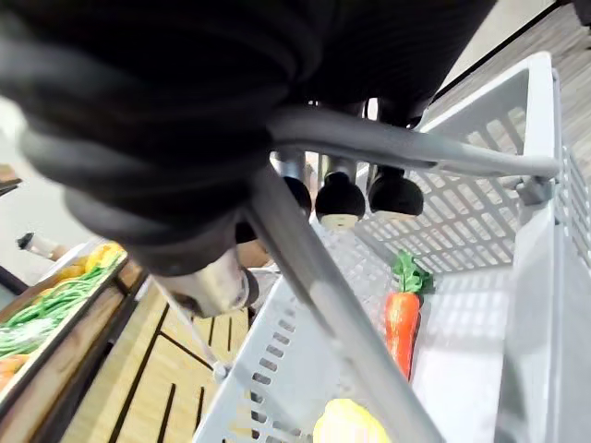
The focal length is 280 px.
Between the surface at (514, 299) and the surface at (402, 236), what's the distance? Reply in plain English.
=> Taking depth into account, the surface at (514, 299) and the surface at (402, 236) are 8.9 in apart.
Between the surface at (193, 242) and the surface at (514, 263), what's the distance? Reply in plain English.
=> Taking depth into account, the surface at (193, 242) and the surface at (514, 263) are 6.1 in apart.
Between the surface at (546, 387) and the surface at (437, 321), what's the distance? Reply in plain English.
=> Taking depth into account, the surface at (546, 387) and the surface at (437, 321) are 9.6 in apart.
Estimate the camera's range to the surface at (316, 264). Reply in plain English.
=> The z-distance from the camera to the surface at (316, 264) is 2.6 in.
Which is nearer to us in this shot, the surface at (546, 387) or the surface at (193, 242)? Reply in plain English.
=> Of the surface at (193, 242) and the surface at (546, 387), the one nearer the lens is the surface at (193, 242).
Order the surface at (402, 236) and the surface at (514, 263) by distance to the camera: which is closest? Reply in plain English.
=> The nearer to the camera, of the surface at (402, 236) and the surface at (514, 263), is the surface at (514, 263).
Taking 6.5 in as the threshold, is the surface at (437, 321) beyond it from the camera?
=> Yes
Give me the depth of the surface at (514, 299). Reply in plain English.
=> The surface at (514, 299) sits 5.0 in from the camera.
